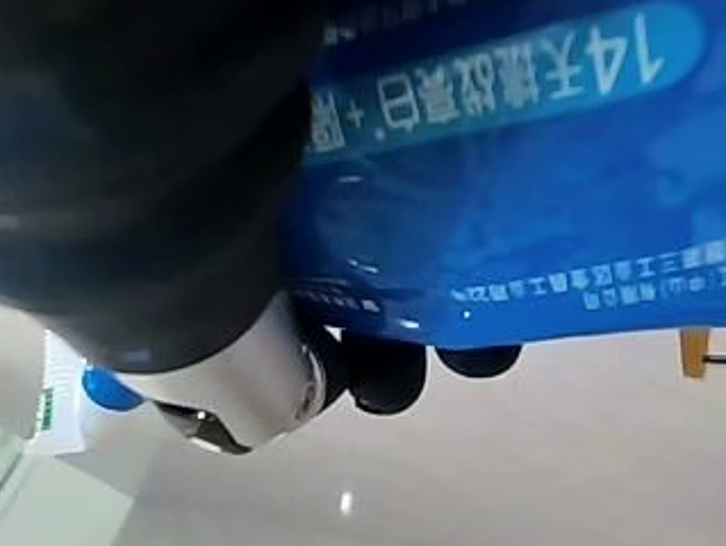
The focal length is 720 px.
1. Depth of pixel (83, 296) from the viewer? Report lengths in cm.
The range from the camera to pixel (83, 296) is 7.9 cm.
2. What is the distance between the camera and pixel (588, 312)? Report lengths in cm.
The camera sees pixel (588, 312) at a depth of 11.8 cm.
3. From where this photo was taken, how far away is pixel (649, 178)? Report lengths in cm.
Pixel (649, 178) has a depth from the camera of 9.6 cm.
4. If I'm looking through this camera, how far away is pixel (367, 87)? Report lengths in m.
The camera sees pixel (367, 87) at a depth of 0.096 m.
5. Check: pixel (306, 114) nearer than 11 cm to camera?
Yes.
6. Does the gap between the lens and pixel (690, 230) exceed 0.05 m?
Yes.
